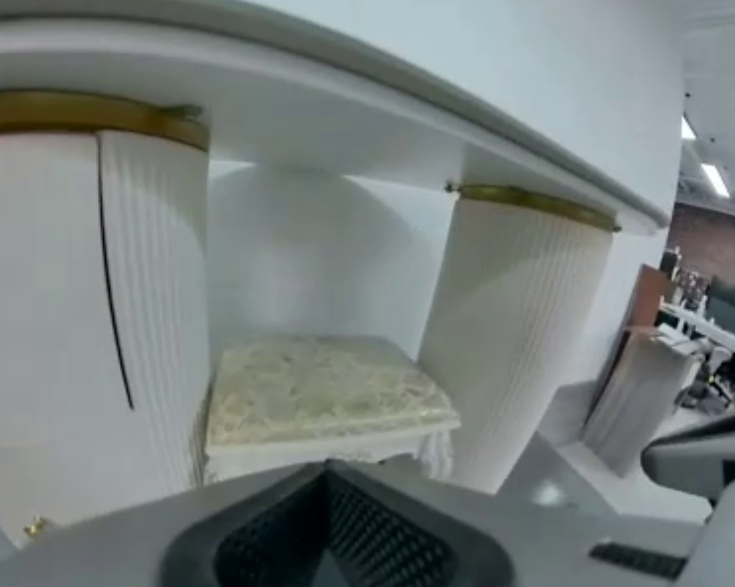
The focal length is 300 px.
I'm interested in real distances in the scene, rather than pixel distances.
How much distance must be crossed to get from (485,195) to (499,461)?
1.521 feet

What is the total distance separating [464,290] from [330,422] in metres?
0.301

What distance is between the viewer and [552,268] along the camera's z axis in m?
0.407

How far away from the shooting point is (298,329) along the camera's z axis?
799 millimetres

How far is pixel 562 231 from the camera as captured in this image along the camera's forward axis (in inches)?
15.41

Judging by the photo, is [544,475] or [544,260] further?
[544,475]

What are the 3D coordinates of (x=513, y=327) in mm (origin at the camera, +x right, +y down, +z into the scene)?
(226, 50, 444)

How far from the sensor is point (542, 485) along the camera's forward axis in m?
0.714

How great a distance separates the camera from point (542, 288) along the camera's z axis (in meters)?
0.417

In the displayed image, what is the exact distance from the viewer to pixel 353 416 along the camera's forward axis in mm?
378

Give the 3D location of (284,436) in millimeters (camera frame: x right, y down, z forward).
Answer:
(-99, 176, 329)

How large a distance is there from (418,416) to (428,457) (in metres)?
0.088

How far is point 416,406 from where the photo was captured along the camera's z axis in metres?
0.425

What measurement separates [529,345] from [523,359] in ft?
0.080

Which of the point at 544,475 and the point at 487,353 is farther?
the point at 544,475

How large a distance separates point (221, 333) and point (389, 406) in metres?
0.537

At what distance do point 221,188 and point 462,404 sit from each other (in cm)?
66.4

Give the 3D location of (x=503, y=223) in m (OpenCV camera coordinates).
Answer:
(0.206, -0.107, 0.438)

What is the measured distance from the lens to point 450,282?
0.516m

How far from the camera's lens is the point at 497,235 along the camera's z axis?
0.447 metres
